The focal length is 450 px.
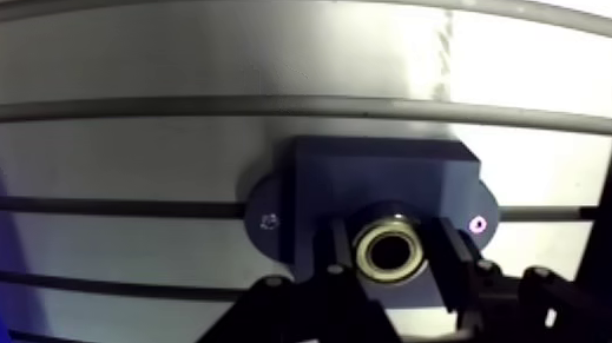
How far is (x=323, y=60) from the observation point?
7.10 inches

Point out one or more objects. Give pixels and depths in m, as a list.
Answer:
- housing (375,178): 0.177 m
- bearing (389,251): 0.183 m

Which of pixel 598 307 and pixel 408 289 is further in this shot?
pixel 408 289

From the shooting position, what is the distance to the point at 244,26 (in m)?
0.17

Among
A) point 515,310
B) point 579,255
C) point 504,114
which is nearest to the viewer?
point 515,310

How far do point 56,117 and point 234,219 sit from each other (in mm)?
100

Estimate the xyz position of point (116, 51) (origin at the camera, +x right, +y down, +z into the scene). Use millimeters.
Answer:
(-81, -52, 177)

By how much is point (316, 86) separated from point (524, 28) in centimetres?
9.5

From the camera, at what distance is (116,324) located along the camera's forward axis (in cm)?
23.5

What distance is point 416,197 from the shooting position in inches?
7.11

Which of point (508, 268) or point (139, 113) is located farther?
point (508, 268)

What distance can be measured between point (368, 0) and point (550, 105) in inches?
3.82

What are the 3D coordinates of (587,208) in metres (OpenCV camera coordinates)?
(0.157, 0.019, 0.216)

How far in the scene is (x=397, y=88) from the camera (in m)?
0.18

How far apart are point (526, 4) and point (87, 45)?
19.3 centimetres

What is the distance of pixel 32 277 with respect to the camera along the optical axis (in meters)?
0.23

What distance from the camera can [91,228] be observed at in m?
0.21

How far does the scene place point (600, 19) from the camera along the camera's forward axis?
6.93 inches
